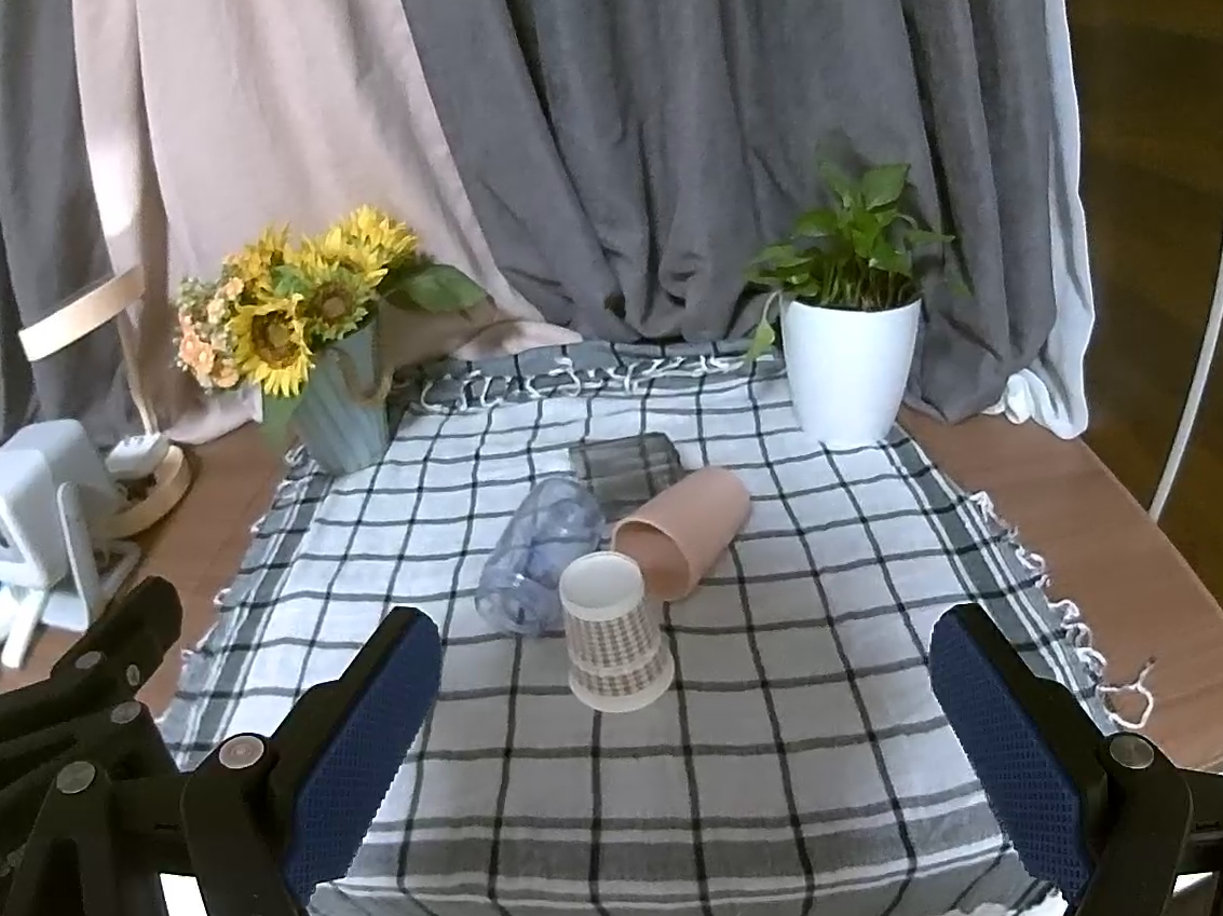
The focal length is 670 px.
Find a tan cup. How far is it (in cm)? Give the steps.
Pixel: (689, 523)
Edge pixels: (661, 493), (714, 563)
Size in the image = √((714 − 661)² + (563 − 493)²) = 88 px
Real size ≈ 6.6 cm
Depth = focal length × real size ÷ size in the image = 670 × 6.6 ÷ 88 = 50.2 cm
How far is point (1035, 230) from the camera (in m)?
0.567
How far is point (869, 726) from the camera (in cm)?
38.5
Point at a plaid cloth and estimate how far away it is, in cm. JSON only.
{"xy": [797, 791], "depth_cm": 35.1}
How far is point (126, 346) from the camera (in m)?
0.658
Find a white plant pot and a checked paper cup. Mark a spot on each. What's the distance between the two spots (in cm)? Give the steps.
White plant pot: at (851, 363), depth ≈ 60.3 cm
Checked paper cup: at (617, 655), depth ≈ 39.1 cm
Difference in the image plane ≈ 28.1 cm
Depth difference = 60.3 − 39.1 = 21.2 cm
Straight-line distance = √(difference in the image plane² + depth difference²) = √(28.1² + 21.2²) = 35.2 cm
